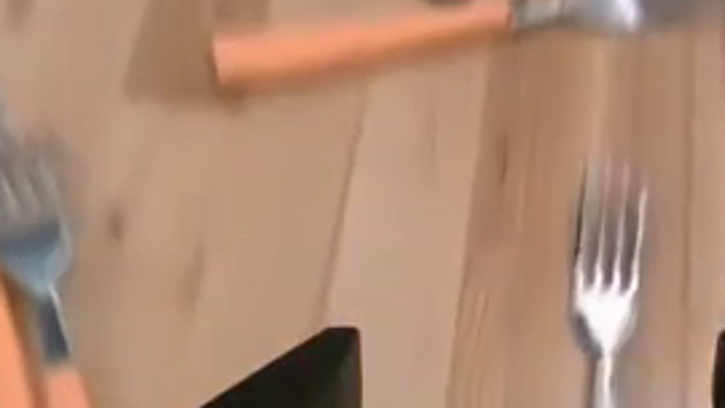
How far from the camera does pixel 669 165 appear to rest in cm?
30.5

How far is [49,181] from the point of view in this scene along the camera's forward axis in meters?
0.319

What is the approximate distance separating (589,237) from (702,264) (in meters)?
0.040

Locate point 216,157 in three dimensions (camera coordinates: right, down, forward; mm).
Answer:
(-51, -17, 319)

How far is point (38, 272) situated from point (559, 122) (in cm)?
18.7

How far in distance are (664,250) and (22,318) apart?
21.7 centimetres

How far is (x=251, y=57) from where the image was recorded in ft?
1.052

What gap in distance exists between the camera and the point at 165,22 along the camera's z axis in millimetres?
342

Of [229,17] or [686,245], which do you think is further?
[229,17]

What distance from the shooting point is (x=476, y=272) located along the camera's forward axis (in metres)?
0.296

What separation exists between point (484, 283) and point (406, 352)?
3.6cm

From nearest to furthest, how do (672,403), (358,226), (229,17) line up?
(672,403) < (358,226) < (229,17)

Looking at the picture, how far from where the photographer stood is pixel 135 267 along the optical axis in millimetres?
305

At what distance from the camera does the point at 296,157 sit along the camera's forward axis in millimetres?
317

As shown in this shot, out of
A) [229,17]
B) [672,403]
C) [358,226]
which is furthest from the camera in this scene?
[229,17]

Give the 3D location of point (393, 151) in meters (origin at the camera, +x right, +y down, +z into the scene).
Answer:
(0.012, -0.019, 0.315)

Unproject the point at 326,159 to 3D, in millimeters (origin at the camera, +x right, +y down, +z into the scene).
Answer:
(-12, -16, 316)

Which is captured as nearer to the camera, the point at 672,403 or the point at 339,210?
the point at 672,403

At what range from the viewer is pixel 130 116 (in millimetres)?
327

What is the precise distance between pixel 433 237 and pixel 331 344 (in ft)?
0.668

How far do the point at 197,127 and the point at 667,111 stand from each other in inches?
6.78

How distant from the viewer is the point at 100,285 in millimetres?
303
